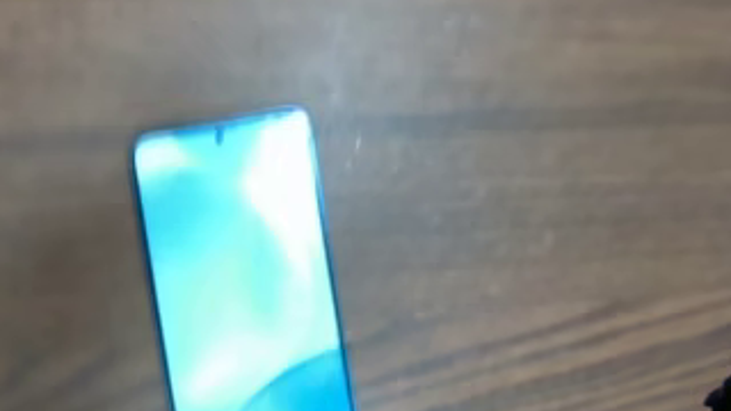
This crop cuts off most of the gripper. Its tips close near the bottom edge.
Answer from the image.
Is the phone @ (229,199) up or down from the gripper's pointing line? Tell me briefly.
Shift down.
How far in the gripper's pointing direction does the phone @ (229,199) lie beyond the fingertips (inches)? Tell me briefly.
Close to 7.6 in.
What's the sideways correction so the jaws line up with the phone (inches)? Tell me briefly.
Roughly 1.6 in to the left for the phone.
